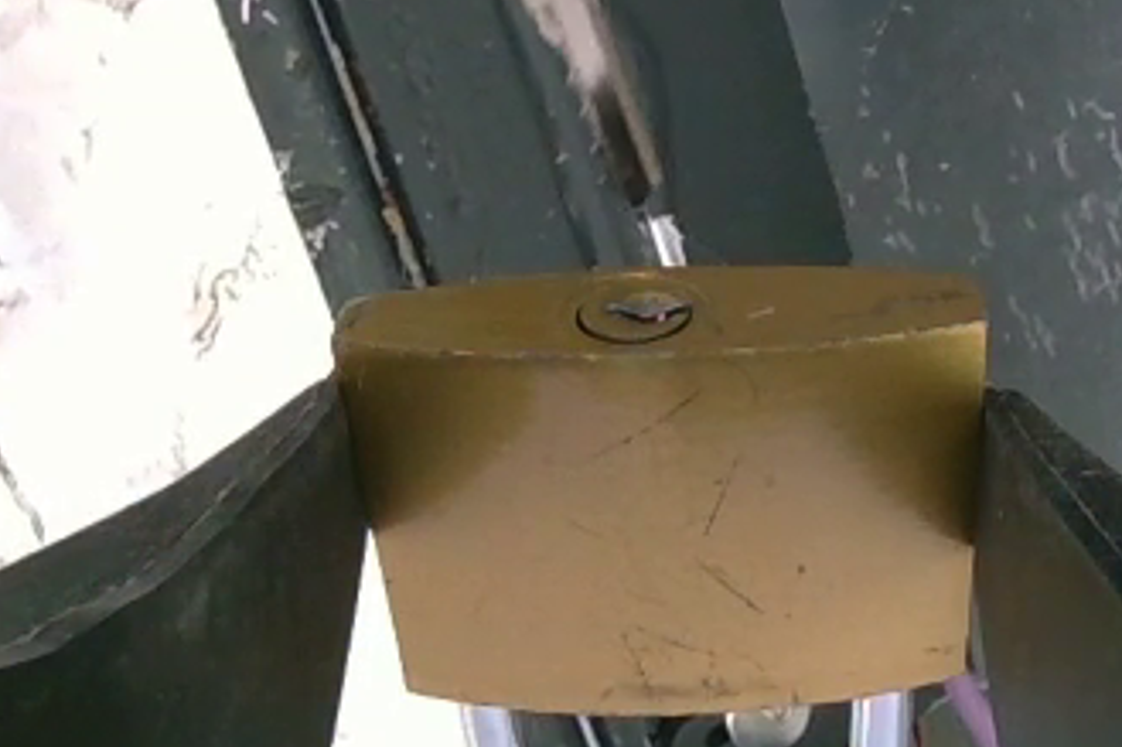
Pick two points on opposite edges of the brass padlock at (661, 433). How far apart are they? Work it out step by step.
Actual span ≈ 4.8 cm
Endpoints: (661, 274), (661, 714)
Span in pixels = 714 - 274 = 440 px
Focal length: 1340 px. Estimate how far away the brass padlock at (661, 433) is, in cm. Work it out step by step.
Depth = focal length × actual span / span in pixels = 1340 × 4.8 / 440 = 14.6 cm
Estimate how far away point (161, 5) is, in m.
0.30
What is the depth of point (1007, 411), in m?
0.13
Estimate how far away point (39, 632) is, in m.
0.08
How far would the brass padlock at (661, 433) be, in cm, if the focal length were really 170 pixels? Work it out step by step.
Depth = focal length × actual span / span in pixels = 170 × 4.8 / 440 = 1.9 cm
